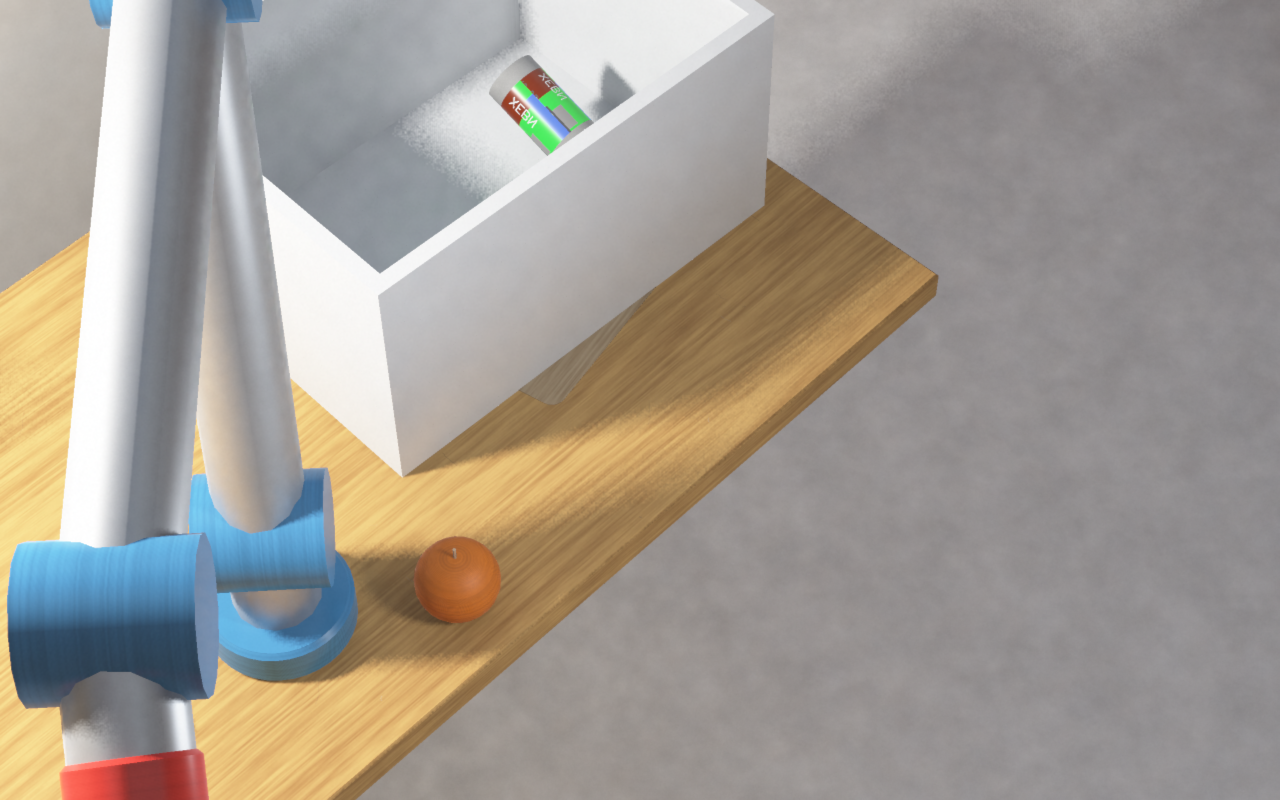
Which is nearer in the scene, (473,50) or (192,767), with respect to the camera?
(192,767)

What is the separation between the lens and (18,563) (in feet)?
4.11

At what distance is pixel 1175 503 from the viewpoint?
8.988 feet

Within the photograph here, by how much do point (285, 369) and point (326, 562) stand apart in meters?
0.15

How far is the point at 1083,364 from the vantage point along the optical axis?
2856 mm

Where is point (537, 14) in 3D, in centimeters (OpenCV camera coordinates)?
(-8.9, -33.3, 217.2)

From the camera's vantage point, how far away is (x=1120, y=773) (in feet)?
8.33

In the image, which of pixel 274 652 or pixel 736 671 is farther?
pixel 736 671

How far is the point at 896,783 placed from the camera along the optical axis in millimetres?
2533

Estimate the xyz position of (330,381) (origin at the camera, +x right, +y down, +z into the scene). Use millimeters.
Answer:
(-238, -14, 1930)

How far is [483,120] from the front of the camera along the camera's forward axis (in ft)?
7.08

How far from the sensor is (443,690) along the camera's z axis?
1820mm

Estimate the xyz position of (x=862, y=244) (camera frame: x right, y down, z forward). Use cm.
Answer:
(18.4, -12.8, 207.6)

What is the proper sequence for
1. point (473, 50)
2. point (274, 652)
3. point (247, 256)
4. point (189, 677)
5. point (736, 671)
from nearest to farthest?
point (189, 677)
point (247, 256)
point (274, 652)
point (473, 50)
point (736, 671)

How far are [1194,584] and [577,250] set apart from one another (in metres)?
1.04

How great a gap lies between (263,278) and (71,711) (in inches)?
16.66

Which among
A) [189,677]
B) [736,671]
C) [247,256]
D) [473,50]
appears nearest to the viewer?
[189,677]

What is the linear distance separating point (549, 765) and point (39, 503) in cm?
78.2

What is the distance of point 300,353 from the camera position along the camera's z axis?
1.94 metres

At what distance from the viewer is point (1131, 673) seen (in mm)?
2610

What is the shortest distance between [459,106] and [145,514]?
94.8cm

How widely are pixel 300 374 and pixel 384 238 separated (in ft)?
0.54

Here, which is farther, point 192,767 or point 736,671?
point 736,671
